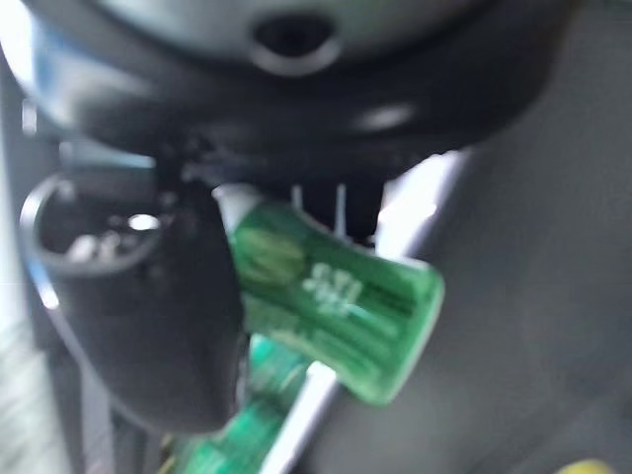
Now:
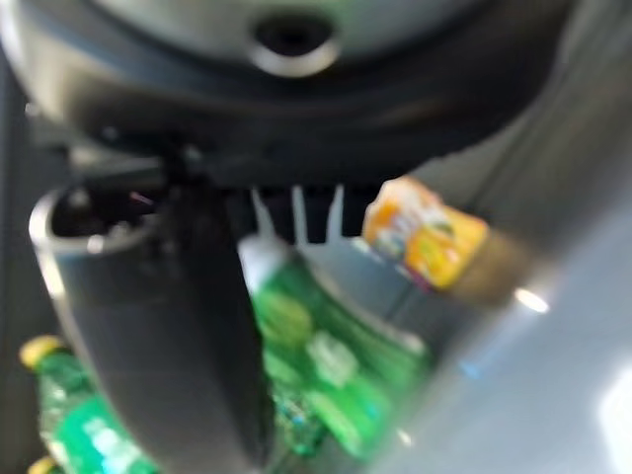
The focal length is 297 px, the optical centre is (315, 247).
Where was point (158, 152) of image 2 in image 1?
on the gripper
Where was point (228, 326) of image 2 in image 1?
on the gripper
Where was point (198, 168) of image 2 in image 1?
on the gripper
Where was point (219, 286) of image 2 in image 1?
on the gripper
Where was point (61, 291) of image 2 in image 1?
on the gripper
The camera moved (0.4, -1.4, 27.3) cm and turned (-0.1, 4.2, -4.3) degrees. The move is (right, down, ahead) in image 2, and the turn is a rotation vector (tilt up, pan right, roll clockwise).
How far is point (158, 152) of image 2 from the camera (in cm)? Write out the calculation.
In image 1: it moves with the camera, so can't triangulate
Estimated depth: about 5.5 cm
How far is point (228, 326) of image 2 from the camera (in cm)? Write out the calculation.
In image 1: it moves with the camera, so can't triangulate
Estimated depth: about 6.7 cm
